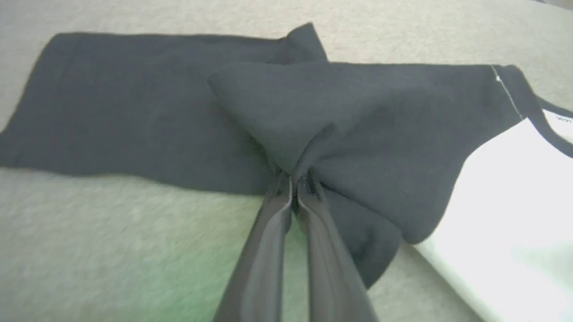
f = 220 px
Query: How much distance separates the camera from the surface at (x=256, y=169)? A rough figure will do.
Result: 137 mm.
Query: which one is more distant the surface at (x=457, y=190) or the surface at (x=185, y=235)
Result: The surface at (x=457, y=190).
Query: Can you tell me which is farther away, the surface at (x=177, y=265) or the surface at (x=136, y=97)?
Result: The surface at (x=136, y=97).
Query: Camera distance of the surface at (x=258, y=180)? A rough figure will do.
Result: 135 mm.
